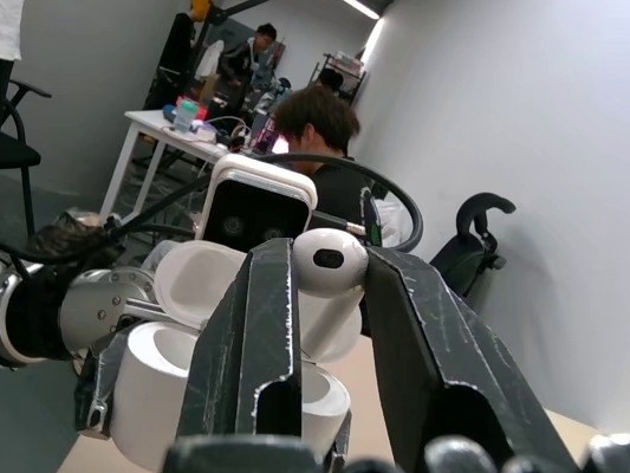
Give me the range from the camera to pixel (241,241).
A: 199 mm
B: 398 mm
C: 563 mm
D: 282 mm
A
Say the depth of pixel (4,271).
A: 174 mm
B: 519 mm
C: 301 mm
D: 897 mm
C
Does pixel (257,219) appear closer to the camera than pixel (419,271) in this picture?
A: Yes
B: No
B
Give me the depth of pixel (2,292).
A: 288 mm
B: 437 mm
A
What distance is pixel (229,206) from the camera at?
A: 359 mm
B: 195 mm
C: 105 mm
B
